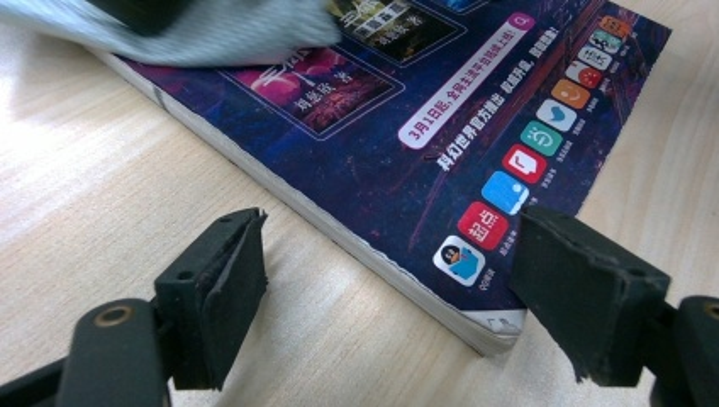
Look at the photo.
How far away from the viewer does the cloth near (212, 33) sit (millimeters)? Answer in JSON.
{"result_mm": 136}

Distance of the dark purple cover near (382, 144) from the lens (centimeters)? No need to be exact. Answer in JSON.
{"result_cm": 12}

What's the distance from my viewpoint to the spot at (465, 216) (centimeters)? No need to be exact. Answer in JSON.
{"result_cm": 11}

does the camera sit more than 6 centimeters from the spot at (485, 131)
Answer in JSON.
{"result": true}

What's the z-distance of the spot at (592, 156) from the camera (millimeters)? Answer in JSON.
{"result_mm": 127}

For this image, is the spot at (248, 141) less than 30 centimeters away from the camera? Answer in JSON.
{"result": true}

